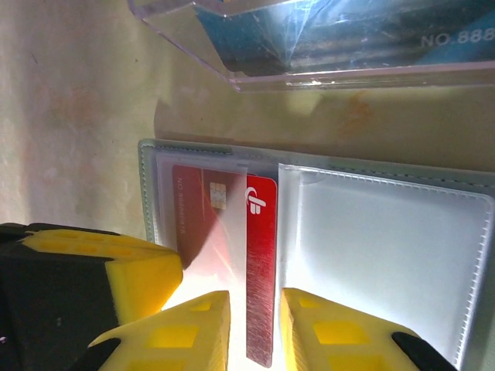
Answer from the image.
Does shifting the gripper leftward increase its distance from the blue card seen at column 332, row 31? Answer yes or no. Yes.
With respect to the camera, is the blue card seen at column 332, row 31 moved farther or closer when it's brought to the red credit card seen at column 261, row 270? Farther.
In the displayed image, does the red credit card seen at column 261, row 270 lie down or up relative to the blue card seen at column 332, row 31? Down.
